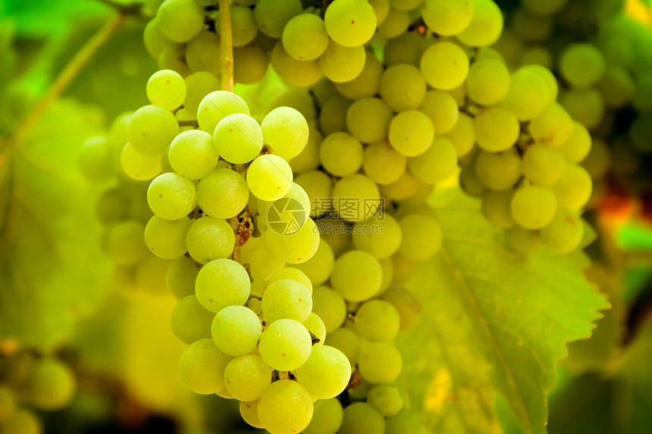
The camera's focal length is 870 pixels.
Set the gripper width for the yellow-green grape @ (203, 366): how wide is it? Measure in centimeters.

1.4 cm

